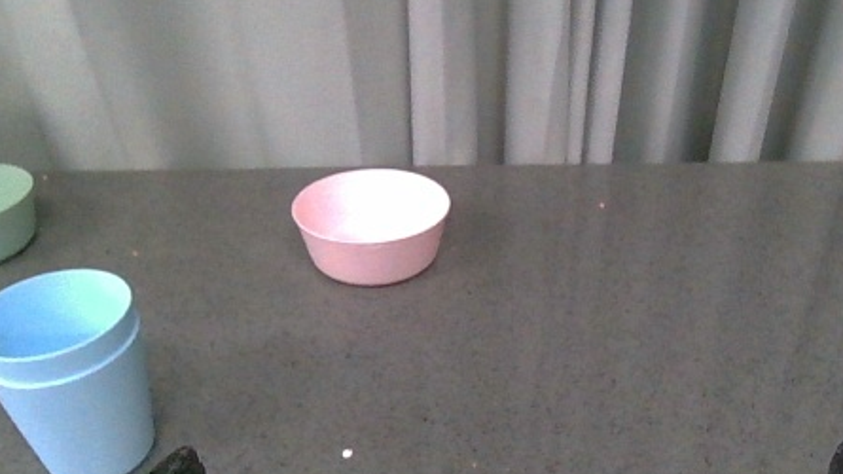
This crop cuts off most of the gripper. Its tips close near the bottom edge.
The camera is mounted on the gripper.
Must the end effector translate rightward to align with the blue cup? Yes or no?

No

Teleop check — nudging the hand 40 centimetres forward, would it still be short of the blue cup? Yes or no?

No

